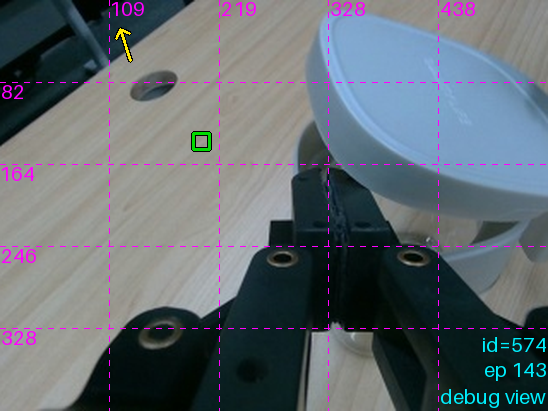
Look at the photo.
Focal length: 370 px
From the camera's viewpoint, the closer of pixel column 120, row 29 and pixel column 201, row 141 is pixel column 201, row 141.
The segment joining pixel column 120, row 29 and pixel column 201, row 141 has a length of 2.006 m.
